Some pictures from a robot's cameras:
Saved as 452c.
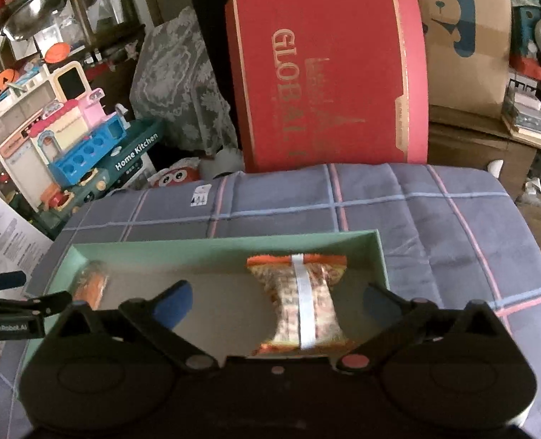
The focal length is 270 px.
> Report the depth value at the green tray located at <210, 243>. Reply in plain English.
Somewhere near 24.8 centimetres.
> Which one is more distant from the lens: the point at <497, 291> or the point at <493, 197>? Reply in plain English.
That's the point at <493, 197>.
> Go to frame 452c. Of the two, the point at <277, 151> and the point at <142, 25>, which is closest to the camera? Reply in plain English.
The point at <277, 151>, it seems.
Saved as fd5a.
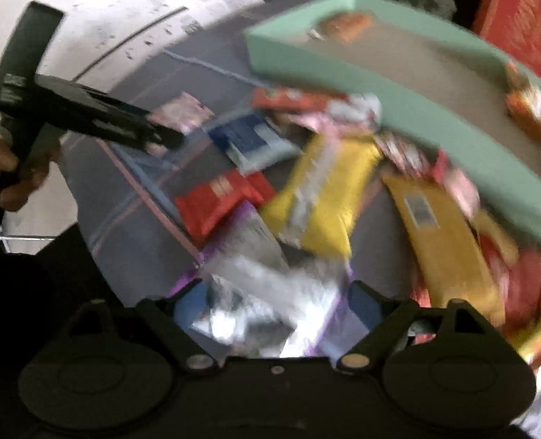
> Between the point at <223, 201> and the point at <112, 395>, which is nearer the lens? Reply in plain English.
It looks like the point at <112, 395> is nearer.
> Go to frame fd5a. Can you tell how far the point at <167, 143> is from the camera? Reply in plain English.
Approximately 20.4 centimetres.
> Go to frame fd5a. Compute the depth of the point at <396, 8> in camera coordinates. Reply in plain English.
The camera is 27.2 centimetres from the point at <396, 8>.
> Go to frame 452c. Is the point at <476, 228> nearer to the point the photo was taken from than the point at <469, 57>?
yes
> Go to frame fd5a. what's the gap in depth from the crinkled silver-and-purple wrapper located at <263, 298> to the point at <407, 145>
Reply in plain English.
6.0 centimetres farther.
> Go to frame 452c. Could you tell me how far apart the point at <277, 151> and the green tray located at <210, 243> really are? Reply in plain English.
Straight line: 26.8 centimetres.
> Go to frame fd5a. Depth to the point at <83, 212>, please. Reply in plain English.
Looks like 23.0 centimetres.
